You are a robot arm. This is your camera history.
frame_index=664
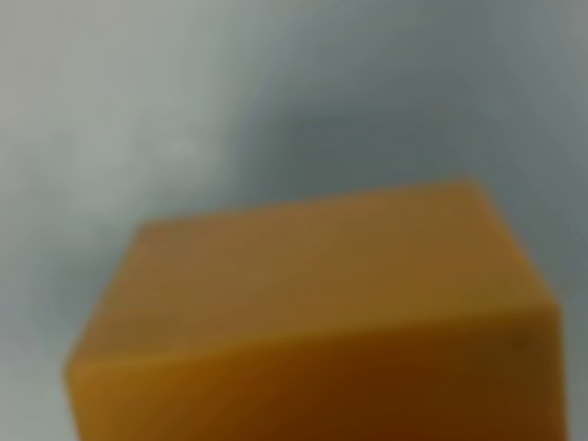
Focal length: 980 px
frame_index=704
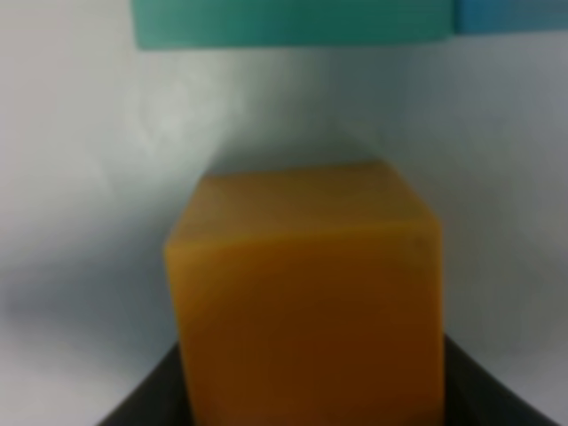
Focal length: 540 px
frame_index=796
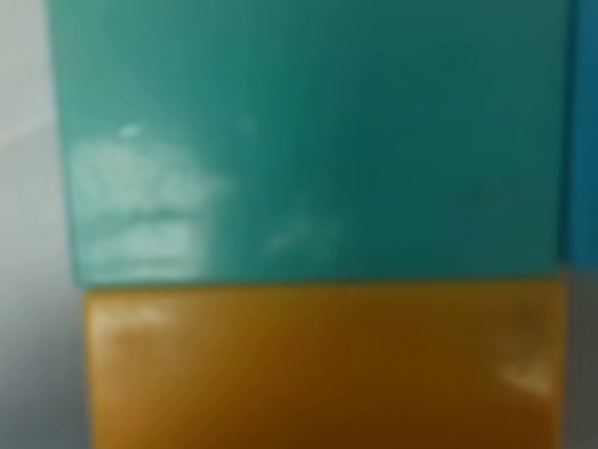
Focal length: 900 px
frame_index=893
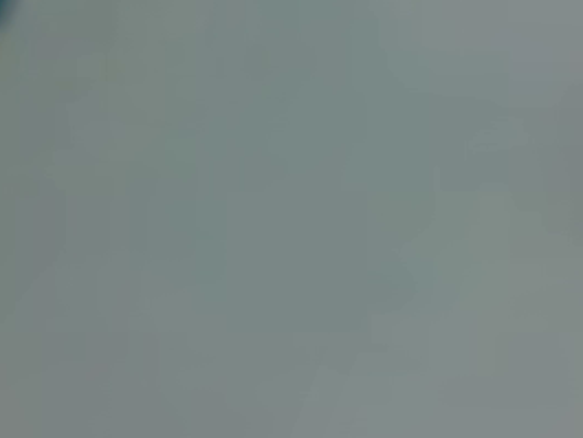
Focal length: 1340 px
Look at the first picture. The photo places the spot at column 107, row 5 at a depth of seven inches.
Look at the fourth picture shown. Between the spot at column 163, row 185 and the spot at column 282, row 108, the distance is two inches.
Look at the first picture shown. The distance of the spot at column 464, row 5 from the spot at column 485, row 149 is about one inch.
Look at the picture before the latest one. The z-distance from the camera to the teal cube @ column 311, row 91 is three inches.
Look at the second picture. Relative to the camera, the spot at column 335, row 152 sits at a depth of four inches.
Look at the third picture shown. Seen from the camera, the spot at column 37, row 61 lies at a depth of four inches.
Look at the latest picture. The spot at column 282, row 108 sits eighteen inches from the camera.
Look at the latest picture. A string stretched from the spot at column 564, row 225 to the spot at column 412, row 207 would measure two inches.
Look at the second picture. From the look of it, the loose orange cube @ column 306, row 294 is three inches from the camera.
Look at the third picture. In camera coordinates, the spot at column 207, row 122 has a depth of three inches.
